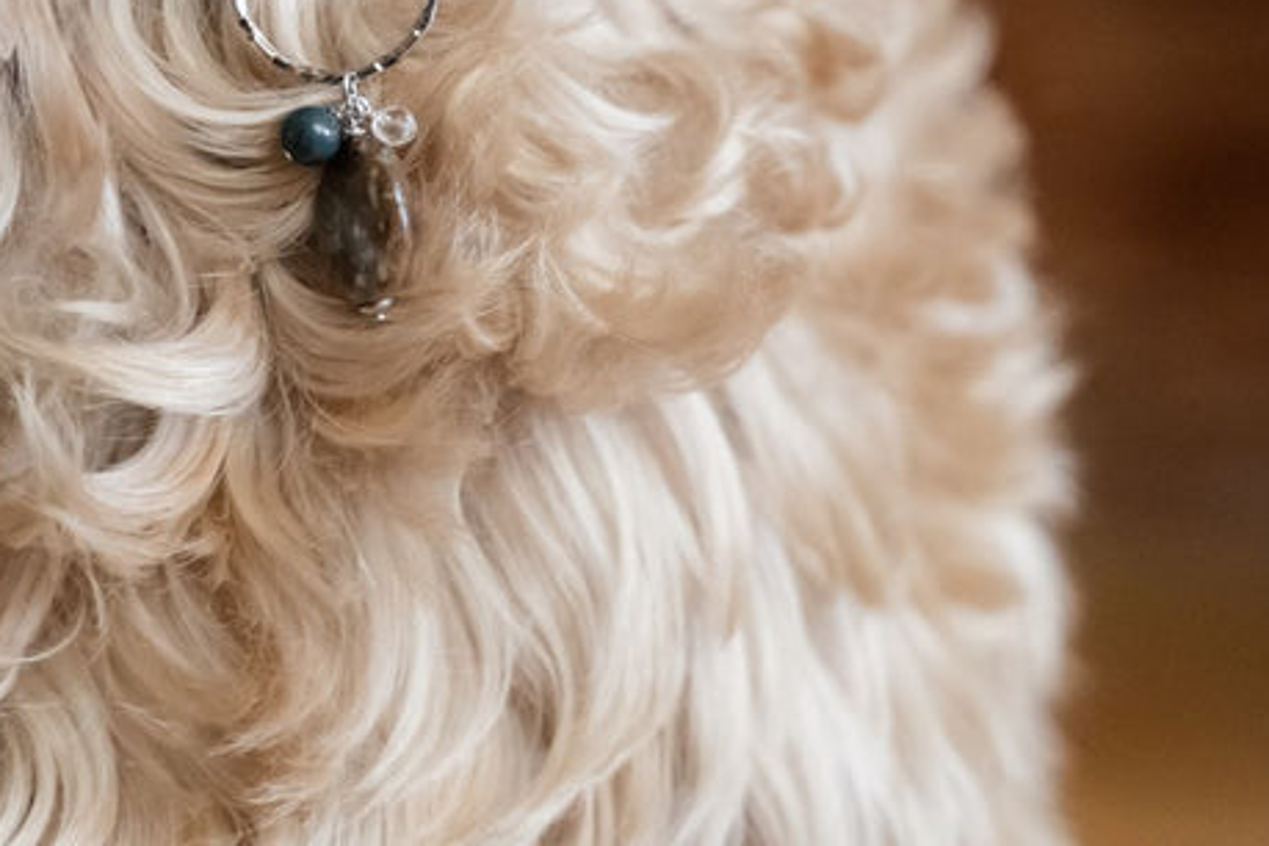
How long is the teardrop stone pendant at (355, 197) physically? roughly 2.8 centimetres
How far is the teardrop stone pendant at (355, 197) from where the picture was taken? roughly 46.7 centimetres
